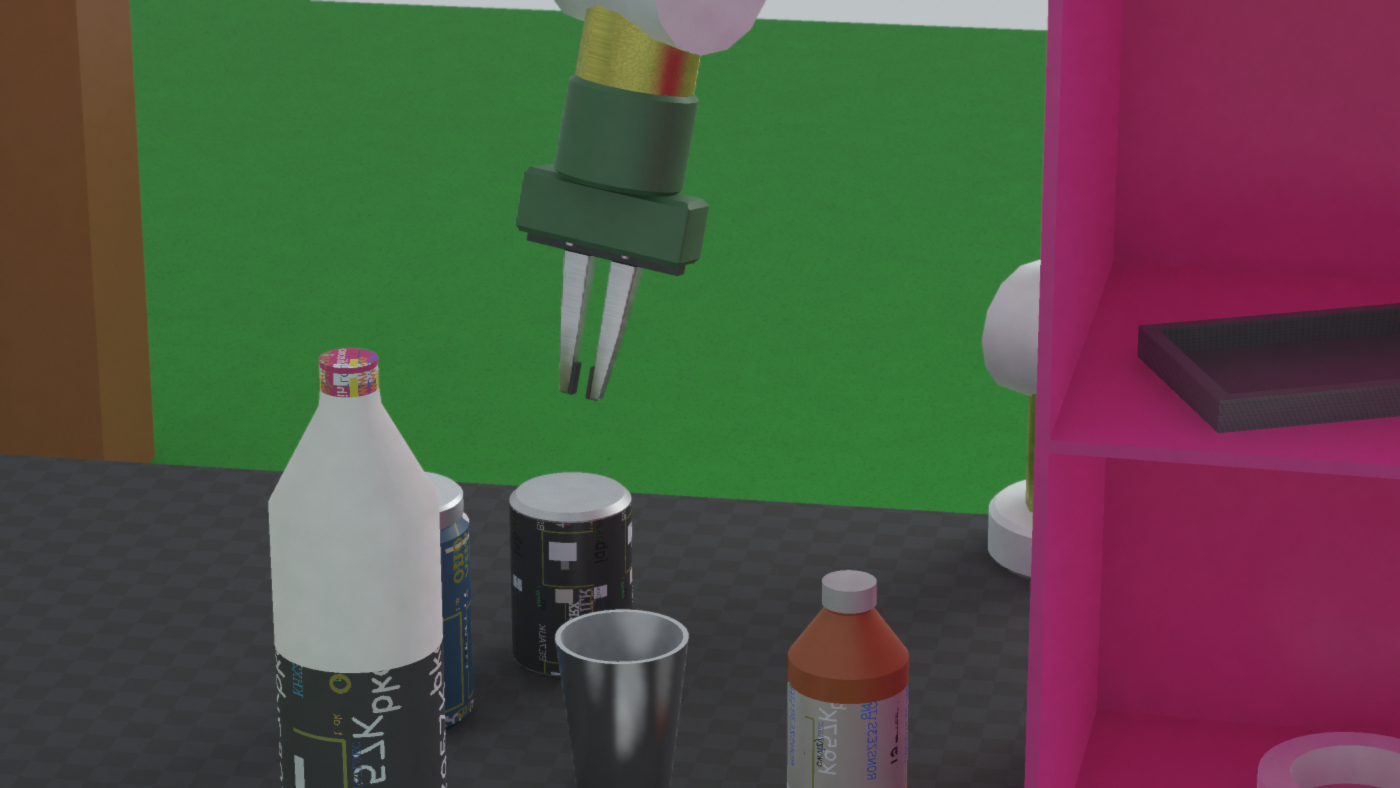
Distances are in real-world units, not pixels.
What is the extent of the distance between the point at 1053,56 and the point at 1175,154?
1.042 feet

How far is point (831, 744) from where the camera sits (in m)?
2.084

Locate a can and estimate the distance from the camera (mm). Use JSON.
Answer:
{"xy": [566, 559], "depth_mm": 2279}

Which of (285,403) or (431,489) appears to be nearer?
(431,489)

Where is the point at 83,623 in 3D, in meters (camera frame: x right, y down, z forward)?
(-0.388, 0.145, 2.393)

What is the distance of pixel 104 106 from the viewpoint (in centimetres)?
444.3

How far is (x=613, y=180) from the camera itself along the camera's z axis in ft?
6.867

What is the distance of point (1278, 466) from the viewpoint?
1.873 meters

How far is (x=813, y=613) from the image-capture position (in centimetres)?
240.5

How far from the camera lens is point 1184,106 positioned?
2.116 meters

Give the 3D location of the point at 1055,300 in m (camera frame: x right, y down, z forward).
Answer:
(0.176, -0.046, 1.877)

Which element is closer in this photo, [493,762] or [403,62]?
[493,762]

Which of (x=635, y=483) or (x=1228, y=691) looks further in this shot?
(x=635, y=483)

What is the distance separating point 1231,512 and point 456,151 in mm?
3853

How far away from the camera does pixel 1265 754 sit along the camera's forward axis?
2141mm

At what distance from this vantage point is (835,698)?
2.074 meters

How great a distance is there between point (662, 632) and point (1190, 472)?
31.9 centimetres

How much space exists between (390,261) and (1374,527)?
338.0 centimetres
